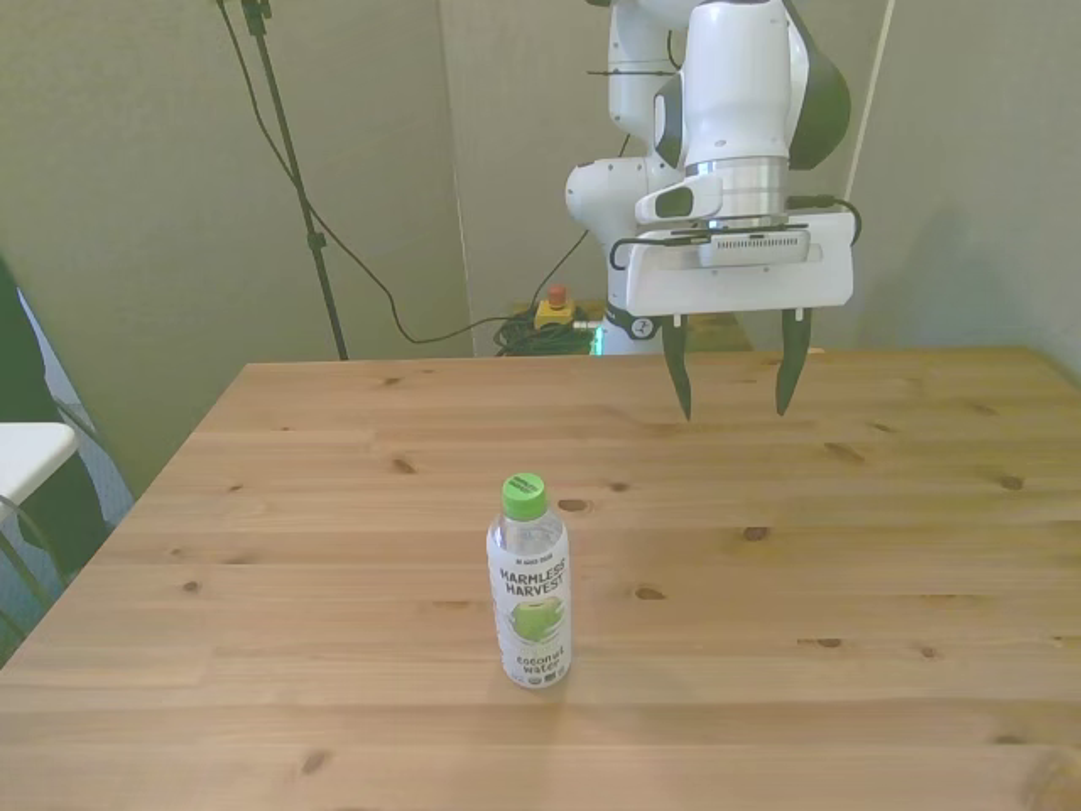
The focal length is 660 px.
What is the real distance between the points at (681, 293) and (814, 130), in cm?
20.0
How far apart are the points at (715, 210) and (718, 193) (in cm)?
1.3
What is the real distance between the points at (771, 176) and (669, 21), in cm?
31.7
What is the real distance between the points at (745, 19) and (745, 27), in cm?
0.7
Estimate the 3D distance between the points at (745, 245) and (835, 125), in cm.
15.3
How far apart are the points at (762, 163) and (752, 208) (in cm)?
3.6
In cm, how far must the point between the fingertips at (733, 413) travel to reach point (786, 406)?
4.7
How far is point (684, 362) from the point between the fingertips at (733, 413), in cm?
7.1
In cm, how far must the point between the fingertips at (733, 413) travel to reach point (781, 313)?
10.0
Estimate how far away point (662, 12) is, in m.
0.729
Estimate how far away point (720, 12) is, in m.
0.517
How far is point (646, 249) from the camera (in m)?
0.567
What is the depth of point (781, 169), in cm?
54.0
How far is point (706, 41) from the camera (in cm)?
52.4
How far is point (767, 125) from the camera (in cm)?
52.9
